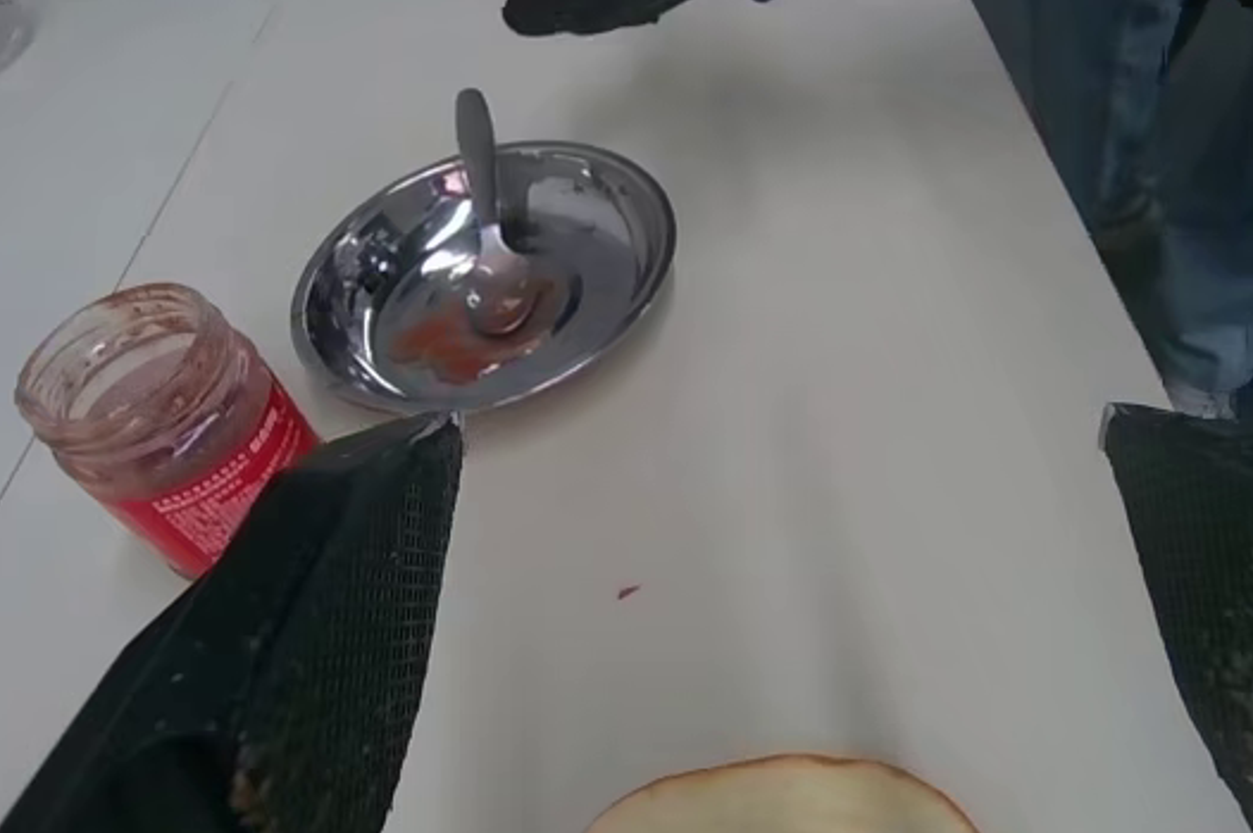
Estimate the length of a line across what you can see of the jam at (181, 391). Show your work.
Actual size ≈ 5.6 cm
Endpoints: (91, 493), (236, 329)
Size in the image = sqrt((236 - 91)^2 + (493 - 329)^2) = 219 px
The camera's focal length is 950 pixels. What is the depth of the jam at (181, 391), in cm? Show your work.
Depth = focal length * actual size / size in the image = 950 * 5.6 / 219 = 24.3 cm
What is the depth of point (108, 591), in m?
0.30
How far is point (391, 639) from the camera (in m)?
0.08
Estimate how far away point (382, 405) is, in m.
0.31
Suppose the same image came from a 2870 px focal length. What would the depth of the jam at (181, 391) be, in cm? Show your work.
Depth = focal length * actual size / size in the image = 2870 * 5.6 / 219 = 73.4 cm
